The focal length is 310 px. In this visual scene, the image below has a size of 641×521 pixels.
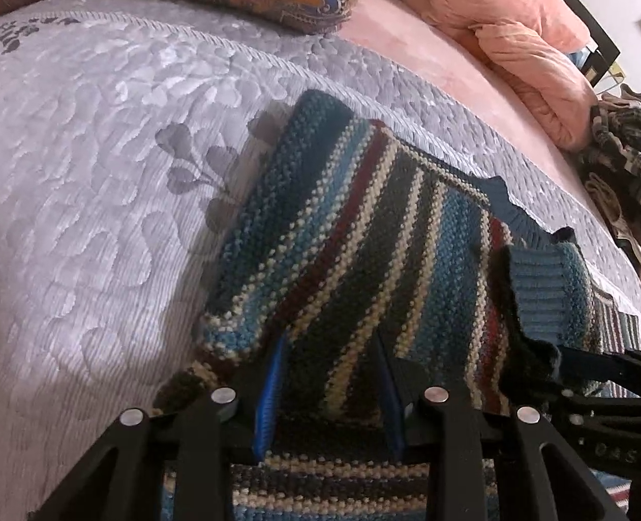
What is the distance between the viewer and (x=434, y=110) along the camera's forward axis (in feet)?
0.969

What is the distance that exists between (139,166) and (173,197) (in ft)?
0.096

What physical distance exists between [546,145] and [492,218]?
49.2cm

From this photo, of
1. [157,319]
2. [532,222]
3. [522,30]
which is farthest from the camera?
[522,30]

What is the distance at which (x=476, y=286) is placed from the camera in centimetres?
16.9

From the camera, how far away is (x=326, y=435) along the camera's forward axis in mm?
109

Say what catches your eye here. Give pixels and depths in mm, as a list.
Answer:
- pale grey quilted bedspread (74, 154): 126 mm
- crumpled pink quilt (515, 26): 471 mm
- small striped sweater (359, 234): 153 mm
- pink sheet (408, 40): 428 mm

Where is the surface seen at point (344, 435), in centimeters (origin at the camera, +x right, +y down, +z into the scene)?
(0.9, 7.0, 11.1)

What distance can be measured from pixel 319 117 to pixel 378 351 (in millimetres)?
140

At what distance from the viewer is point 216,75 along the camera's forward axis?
192 millimetres

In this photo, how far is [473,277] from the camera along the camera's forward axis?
171 mm

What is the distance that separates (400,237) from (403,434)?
0.113 metres

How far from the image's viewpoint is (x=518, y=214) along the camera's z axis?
25.1cm

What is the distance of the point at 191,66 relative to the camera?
18.7 cm

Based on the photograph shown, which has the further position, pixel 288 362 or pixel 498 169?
pixel 498 169

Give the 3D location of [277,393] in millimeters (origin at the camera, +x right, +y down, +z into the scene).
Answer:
(-14, 43, 95)

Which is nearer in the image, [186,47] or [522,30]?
[186,47]

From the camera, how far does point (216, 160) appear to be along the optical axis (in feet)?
0.532
